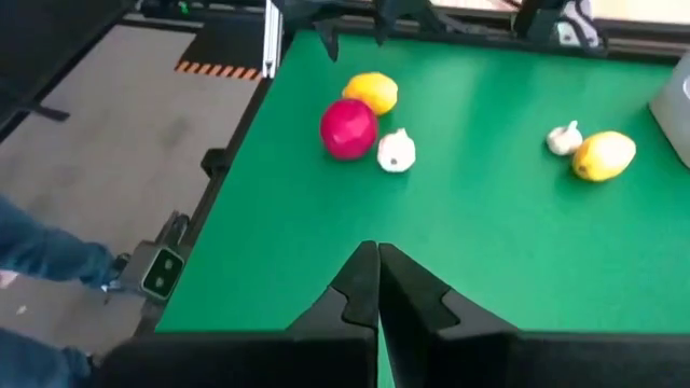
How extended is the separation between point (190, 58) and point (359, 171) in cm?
184.4

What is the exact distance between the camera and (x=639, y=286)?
33.0 cm

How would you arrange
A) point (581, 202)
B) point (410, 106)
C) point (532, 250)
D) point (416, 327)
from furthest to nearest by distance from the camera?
point (410, 106) > point (581, 202) > point (532, 250) > point (416, 327)

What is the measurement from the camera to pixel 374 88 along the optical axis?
0.427 meters

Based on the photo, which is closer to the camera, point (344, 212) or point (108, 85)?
point (344, 212)

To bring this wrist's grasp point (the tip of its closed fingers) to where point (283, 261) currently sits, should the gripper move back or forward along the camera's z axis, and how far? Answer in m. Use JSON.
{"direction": "forward", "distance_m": 0.252}

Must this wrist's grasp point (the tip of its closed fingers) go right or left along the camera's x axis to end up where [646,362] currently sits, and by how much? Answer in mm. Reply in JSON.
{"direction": "right", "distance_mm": 21}

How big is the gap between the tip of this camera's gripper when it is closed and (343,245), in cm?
26.1

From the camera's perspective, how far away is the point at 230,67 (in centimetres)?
182.7

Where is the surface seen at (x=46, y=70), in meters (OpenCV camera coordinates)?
(-1.570, -0.661, 1.817)

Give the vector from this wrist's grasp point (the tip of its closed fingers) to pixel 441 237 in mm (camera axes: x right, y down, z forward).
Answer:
(90, 25, 257)

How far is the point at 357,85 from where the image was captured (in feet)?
1.411

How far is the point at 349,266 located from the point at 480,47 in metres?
0.532

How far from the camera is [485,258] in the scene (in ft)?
1.157

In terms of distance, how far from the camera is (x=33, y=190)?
1.477m

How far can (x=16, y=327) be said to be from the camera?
1200 millimetres

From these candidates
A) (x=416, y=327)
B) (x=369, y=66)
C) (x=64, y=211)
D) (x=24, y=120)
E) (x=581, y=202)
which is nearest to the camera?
(x=416, y=327)

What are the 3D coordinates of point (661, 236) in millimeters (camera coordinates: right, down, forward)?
(323, 41, 354)

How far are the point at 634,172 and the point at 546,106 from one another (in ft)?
0.420

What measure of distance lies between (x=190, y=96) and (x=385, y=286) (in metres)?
1.887

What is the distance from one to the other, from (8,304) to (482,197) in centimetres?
165.7

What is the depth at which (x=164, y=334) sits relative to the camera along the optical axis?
0.114ft

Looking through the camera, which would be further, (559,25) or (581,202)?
(559,25)

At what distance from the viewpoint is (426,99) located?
46.9 cm

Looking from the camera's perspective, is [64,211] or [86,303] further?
[64,211]

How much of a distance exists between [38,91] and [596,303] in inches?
94.92

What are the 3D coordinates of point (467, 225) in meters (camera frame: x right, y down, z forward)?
(0.130, 0.031, 0.372)
